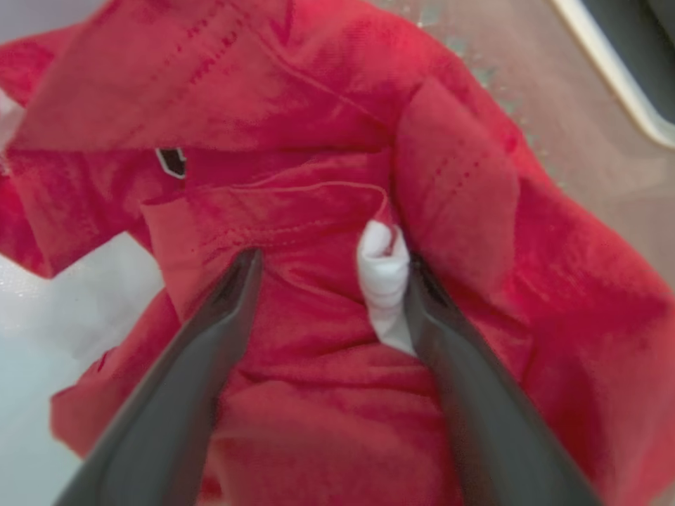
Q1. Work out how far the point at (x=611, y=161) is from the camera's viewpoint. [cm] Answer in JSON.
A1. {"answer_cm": 27.9}

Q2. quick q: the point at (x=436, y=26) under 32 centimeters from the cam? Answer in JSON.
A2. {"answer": true}

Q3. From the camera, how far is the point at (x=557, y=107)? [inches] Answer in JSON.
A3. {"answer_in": 10.2}

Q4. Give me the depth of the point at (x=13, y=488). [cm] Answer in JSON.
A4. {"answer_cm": 11.7}

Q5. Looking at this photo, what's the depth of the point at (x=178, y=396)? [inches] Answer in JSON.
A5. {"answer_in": 2.5}

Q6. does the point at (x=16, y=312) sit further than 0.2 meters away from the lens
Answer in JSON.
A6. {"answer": false}

